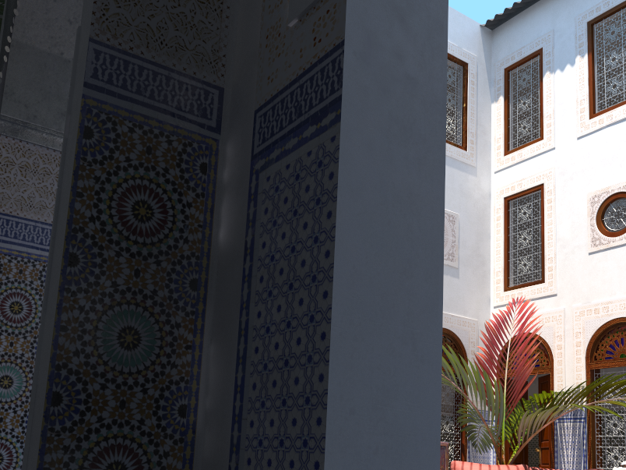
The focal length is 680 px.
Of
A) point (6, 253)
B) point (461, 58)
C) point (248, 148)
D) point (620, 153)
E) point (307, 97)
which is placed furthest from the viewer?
point (461, 58)

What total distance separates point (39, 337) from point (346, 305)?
0.61 m

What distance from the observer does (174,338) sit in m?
1.20

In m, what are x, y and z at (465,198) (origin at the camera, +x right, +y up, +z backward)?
(1.52, 0.35, -6.93)

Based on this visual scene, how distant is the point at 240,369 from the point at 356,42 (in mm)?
557

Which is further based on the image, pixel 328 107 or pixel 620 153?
pixel 620 153

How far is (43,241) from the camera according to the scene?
2.18 meters

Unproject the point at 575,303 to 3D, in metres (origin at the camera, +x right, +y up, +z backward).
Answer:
(2.30, -0.60, -5.98)

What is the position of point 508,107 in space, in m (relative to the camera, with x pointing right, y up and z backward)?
(2.00, 1.28, -7.31)

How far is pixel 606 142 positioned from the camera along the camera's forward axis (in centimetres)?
618

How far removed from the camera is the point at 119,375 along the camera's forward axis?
3.70 feet

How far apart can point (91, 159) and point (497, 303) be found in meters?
5.98

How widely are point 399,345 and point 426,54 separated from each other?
1.12 ft

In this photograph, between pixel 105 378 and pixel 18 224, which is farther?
pixel 18 224

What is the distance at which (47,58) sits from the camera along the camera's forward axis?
232 centimetres

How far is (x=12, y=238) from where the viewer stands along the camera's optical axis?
83.8 inches

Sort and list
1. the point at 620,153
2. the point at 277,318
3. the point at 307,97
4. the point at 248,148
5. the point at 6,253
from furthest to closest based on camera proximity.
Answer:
the point at 620,153
the point at 6,253
the point at 248,148
the point at 307,97
the point at 277,318

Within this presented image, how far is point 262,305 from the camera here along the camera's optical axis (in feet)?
3.54

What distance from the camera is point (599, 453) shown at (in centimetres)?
551

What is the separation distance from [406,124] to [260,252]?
1.39 ft

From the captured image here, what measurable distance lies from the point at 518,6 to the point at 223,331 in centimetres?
707

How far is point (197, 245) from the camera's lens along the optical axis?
4.18 feet

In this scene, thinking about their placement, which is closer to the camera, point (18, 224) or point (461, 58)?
point (18, 224)
